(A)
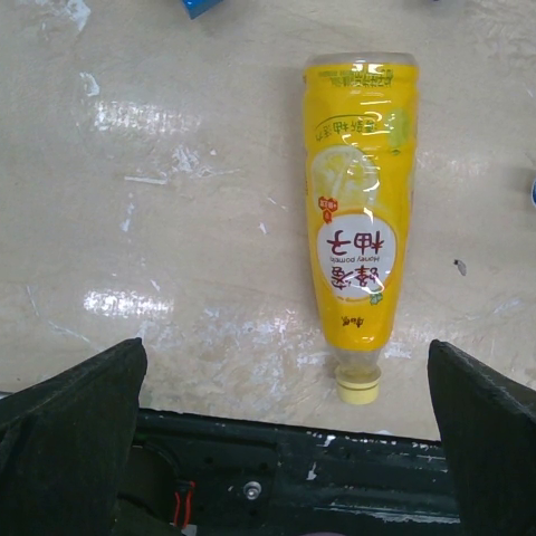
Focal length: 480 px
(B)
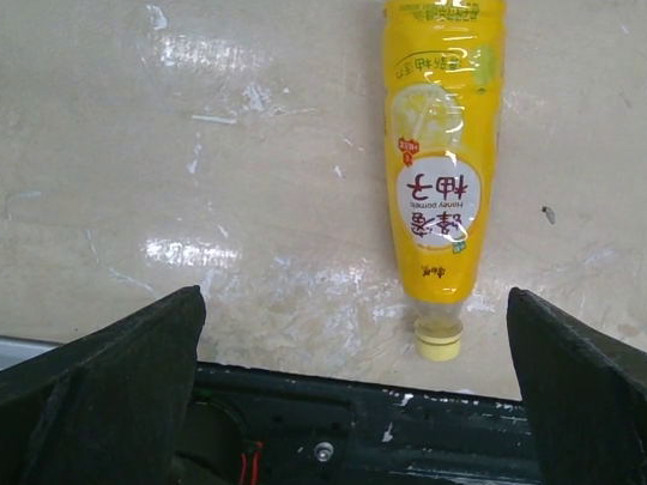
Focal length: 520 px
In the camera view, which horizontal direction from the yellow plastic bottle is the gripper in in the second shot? left
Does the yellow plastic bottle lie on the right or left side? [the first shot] right
